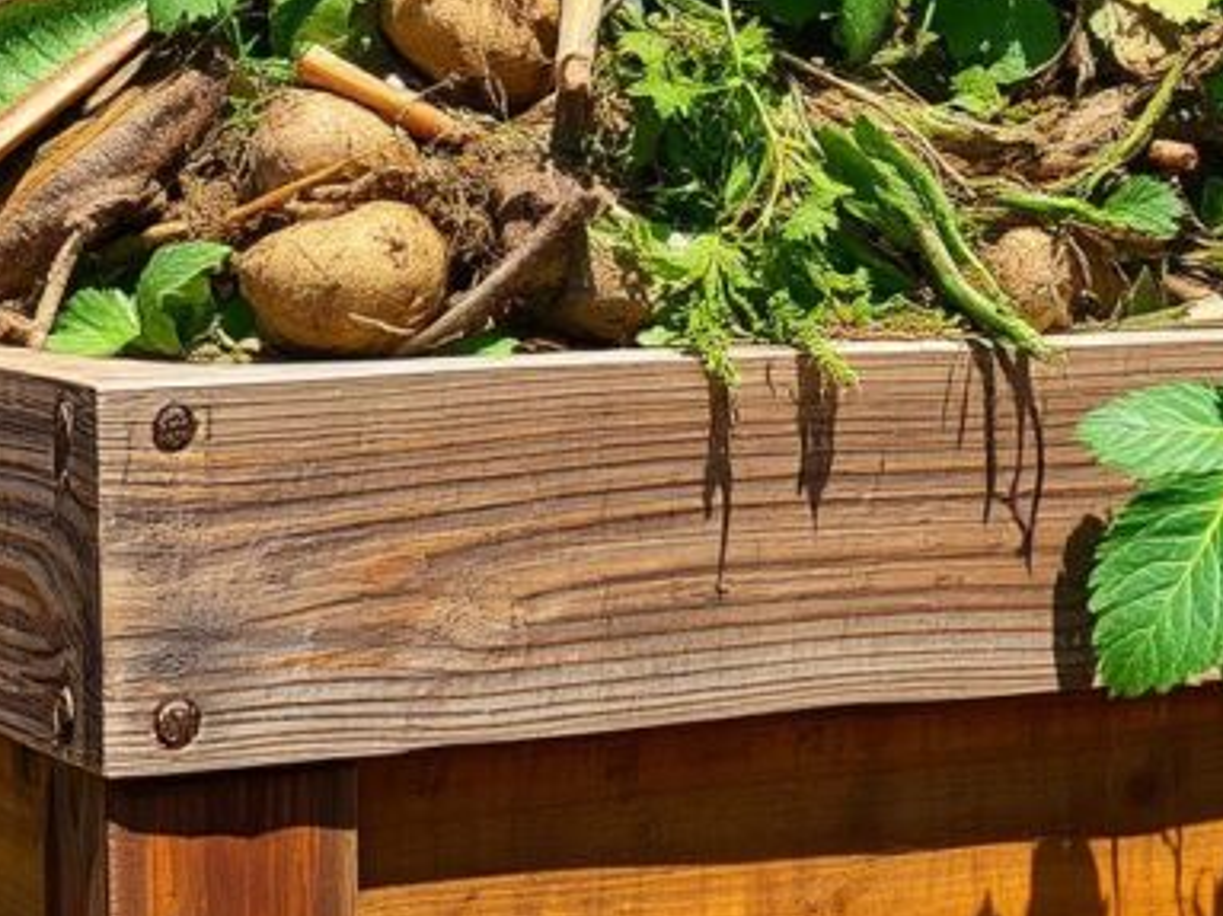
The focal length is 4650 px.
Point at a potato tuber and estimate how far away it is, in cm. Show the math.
Location: (346, 279)
Endpoints: (247, 295), (448, 260)
Size in pixels = √((448 - 247)² + (295 - 260)²) = 204 px
Actual size ≈ 8.3 cm
Depth = focal length · actual size / size in pixels = 4650 · 8.3 / 204 = 189.2 cm
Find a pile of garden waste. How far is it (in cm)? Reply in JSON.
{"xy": [605, 17], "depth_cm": 201.1}
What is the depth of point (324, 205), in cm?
192.5
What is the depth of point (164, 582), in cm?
176.3
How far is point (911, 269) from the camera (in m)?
1.986
